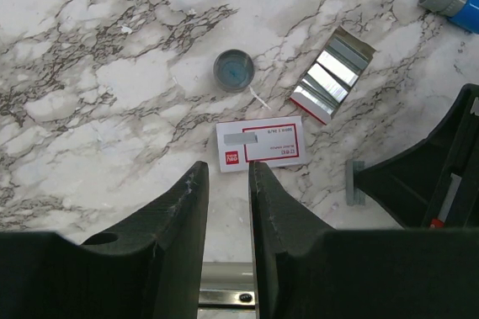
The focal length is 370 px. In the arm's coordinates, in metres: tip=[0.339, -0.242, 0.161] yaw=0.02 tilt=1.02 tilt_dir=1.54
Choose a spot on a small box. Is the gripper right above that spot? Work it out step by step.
Small box: pixel (266, 140)
Spot straight below the gripper: (220, 173)
Offset right in the picture ≈ 0.035 m
Offset up in the picture ≈ 0.025 m
Picture right, in the arm's axes = (cos(yaw), sin(yaw)) = (cos(0.02), sin(0.02)) = (1.000, 0.020)
Picture up, in the arm's axes = (-sin(yaw), cos(yaw)) = (-0.020, 1.000)
Move = offset right × picture right + offset up × picture up = 0.035 × (1.000, 0.020) + 0.025 × (-0.020, 1.000) = (0.035, 0.026) m
New position = tip + move = (0.339, -0.242) + (0.035, 0.026) = (0.374, -0.216) m
Distance to move = √(0.035² + 0.026²) = 0.044 m
Lined up (within 0.02 m)? 0.044 ≥ 0.02, so no
